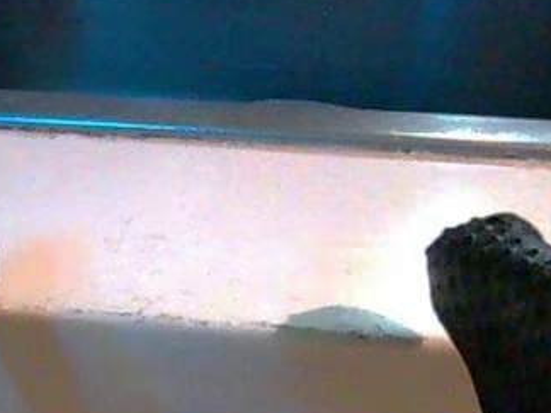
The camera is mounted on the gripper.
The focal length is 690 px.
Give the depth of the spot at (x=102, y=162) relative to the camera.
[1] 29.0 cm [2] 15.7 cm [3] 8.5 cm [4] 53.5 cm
2
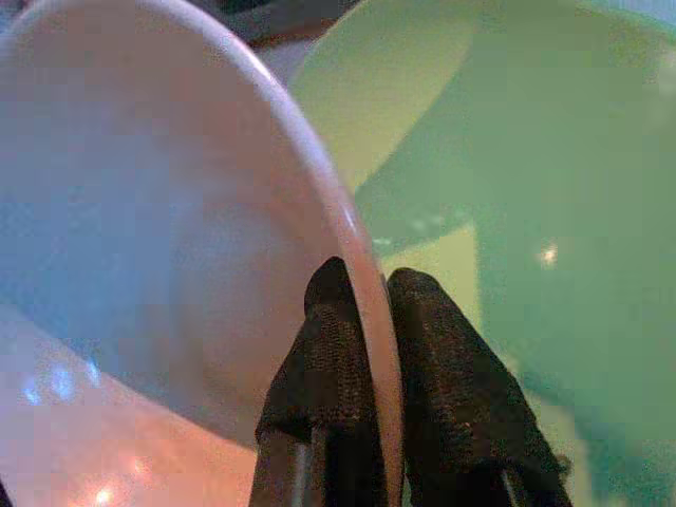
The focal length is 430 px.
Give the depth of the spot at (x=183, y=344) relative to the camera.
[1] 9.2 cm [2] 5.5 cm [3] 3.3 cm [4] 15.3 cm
4
